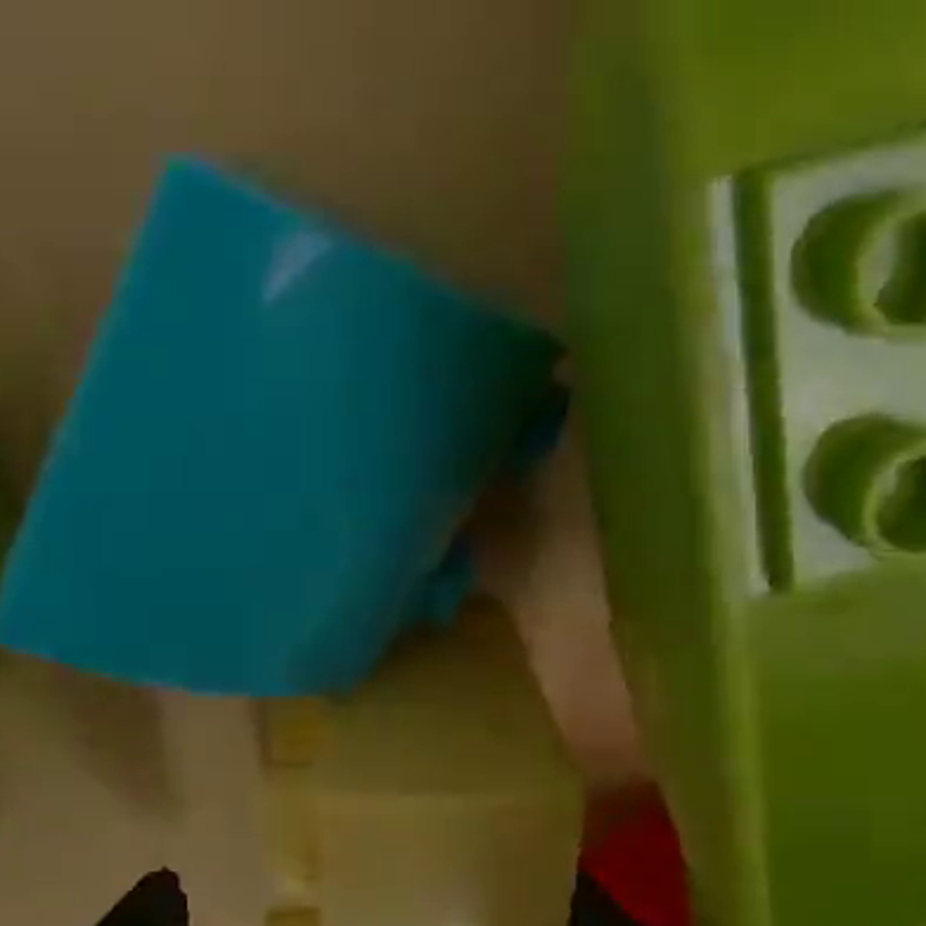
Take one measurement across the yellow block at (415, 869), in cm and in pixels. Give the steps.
Real size ≈ 2.2 cm
Endpoints: (284, 873), (573, 866)
Apparent size = √((573 - 284)² + (873 - 866)²) = 289 px
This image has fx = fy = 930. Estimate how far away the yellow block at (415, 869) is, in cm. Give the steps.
Depth = focal length · real size / apparent size = 930 · 2.2 / 289 = 7.1 cm
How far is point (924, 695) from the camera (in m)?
0.06
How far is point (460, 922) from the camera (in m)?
0.07
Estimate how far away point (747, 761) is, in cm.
4.6
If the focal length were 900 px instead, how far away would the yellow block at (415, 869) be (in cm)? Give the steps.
Depth = focal length · real size / apparent size = 900 · 2.2 / 289 = 6.9 cm
